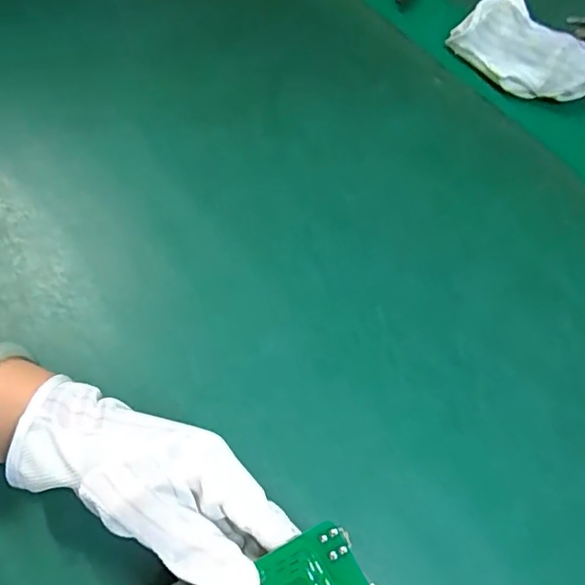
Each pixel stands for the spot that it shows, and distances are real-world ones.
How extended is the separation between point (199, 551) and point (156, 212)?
263 mm

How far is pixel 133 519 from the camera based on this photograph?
25.0 centimetres

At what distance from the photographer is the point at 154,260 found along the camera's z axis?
0.41 meters

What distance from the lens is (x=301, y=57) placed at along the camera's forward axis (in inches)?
19.96

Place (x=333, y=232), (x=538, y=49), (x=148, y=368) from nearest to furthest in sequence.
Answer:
(x=148, y=368) < (x=333, y=232) < (x=538, y=49)

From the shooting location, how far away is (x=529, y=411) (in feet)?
1.30

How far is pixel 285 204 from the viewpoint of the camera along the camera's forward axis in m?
0.45

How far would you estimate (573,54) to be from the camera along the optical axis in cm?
49.5

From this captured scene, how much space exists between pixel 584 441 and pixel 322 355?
0.18 meters

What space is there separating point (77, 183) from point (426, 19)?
363mm

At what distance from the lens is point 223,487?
10.52 inches

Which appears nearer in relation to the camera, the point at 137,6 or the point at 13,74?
the point at 13,74

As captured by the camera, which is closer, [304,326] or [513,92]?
[304,326]

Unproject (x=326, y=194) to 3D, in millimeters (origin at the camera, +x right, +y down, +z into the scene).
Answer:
(28, -81, 460)

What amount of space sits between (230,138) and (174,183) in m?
0.07

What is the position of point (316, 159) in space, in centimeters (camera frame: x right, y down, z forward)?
(2.0, -11.2, 47.2)

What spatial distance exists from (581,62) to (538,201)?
135mm

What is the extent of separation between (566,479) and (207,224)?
0.31 m

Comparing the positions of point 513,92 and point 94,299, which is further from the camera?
point 513,92

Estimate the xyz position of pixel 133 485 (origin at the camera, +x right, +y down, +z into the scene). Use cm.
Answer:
(-7.2, 8.8, 25.1)

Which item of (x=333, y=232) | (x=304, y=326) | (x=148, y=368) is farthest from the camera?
(x=333, y=232)

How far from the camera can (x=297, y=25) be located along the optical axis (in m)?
0.52

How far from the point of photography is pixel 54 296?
373mm
